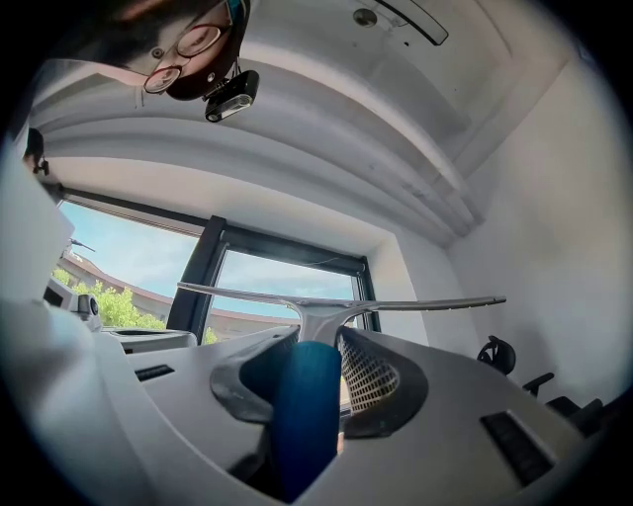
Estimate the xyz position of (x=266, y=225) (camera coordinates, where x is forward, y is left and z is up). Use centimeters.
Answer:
(67.9, 25.7, 12.9)

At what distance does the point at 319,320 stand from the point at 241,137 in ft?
2.509

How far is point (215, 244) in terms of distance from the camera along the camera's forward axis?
1.792 ft

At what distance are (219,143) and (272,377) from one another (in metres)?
0.799

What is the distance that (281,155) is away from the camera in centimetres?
57.6

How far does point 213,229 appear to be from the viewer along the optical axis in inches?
22.22

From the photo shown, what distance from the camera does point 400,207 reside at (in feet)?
2.782

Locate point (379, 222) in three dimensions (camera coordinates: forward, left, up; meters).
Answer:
(0.723, -0.296, 0.154)

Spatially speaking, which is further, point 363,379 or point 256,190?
point 256,190

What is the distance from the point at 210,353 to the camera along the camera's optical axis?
55 millimetres

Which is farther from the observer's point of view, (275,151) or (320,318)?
(275,151)

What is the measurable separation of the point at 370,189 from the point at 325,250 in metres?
0.409

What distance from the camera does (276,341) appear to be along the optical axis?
3.04 inches

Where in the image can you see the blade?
(338, 303)

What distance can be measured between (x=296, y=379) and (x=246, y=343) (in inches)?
1.39

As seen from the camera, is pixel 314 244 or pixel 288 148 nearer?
pixel 288 148

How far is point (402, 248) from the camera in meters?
0.719

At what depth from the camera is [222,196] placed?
20.39 inches

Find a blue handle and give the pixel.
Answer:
[306, 414]
